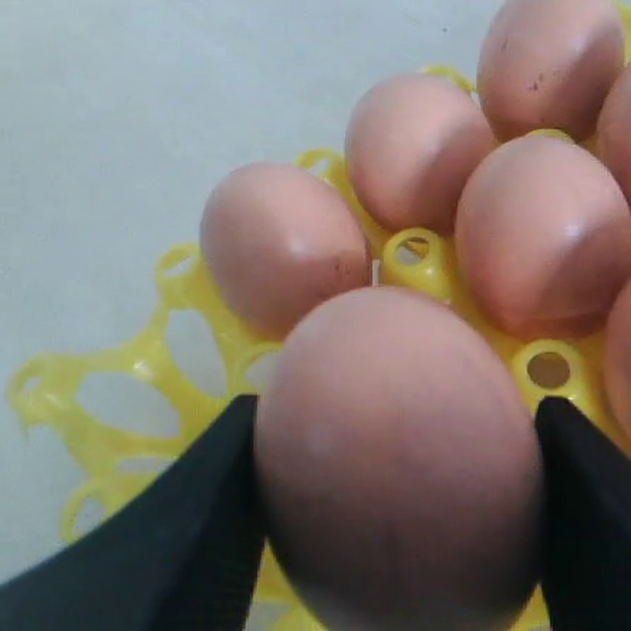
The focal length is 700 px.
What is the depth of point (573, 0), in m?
0.190
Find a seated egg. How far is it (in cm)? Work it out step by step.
Position in the image: (543, 226)
Opposite edges: (493, 317), (593, 158)
Size in the image = √((593 − 493)² + (317 − 158)²) = 188 px
Physical size ≈ 4.3 cm
Depth = focal length × physical size / size in the image = 700 × 4.3 / 188 = 16.0 cm
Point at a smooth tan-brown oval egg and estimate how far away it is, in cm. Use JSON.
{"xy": [397, 489], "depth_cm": 9.0}
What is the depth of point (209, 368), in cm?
23.0
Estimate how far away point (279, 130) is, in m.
0.297
